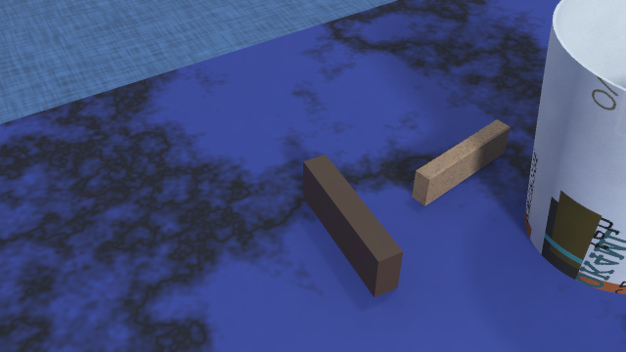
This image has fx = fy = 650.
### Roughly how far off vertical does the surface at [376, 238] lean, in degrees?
About 90°

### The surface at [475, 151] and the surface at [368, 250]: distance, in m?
About 0.09 m

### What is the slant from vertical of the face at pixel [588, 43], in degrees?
About 7°

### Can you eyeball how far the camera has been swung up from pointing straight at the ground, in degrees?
About 48°

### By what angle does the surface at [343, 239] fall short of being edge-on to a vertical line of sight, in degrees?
About 0°

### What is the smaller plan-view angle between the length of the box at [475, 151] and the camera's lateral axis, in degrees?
About 41°

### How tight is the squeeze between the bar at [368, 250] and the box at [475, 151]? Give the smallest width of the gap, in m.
About 0.04 m

